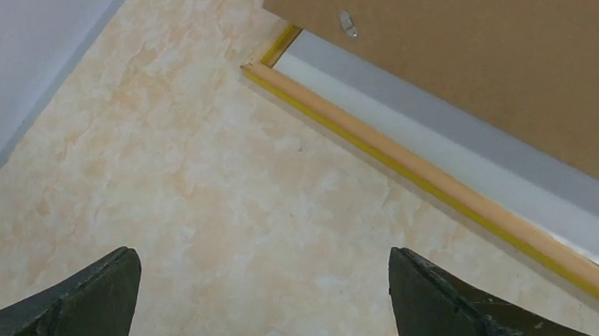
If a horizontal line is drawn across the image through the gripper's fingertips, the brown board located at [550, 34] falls above it.
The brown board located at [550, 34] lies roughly 25.4 cm from the fingertips.
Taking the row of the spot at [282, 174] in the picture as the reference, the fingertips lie below it.
